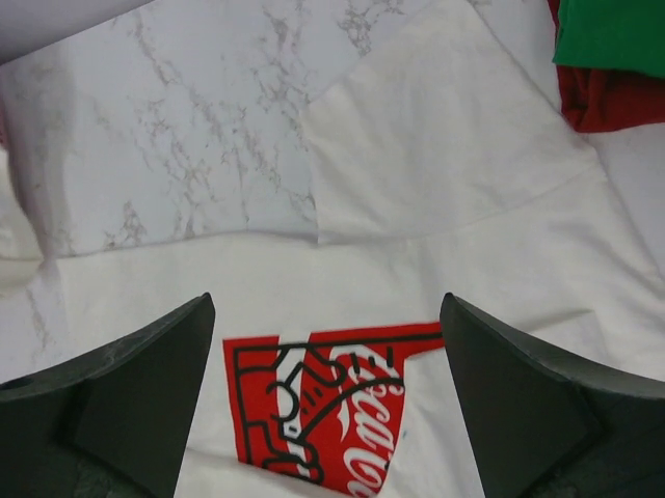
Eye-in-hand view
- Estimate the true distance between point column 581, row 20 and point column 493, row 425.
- 286 millimetres
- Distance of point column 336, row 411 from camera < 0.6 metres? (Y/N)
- Y
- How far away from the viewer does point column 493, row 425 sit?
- Its depth is about 103 millimetres.
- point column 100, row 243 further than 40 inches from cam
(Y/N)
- N
